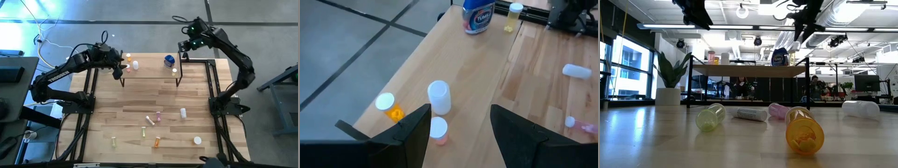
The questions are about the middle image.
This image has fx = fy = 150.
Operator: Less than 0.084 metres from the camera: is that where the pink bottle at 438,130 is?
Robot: No
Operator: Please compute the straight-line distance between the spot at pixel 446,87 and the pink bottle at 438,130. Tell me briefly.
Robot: Roughly 0.06 metres.
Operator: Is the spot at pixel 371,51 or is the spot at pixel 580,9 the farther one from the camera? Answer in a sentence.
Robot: I'd go with the spot at pixel 371,51.
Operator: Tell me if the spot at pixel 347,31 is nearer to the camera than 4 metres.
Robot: Yes
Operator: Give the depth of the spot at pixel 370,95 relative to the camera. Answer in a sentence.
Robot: The depth is 1.40 metres.
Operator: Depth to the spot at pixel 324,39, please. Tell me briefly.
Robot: 1.87 metres, roughly.
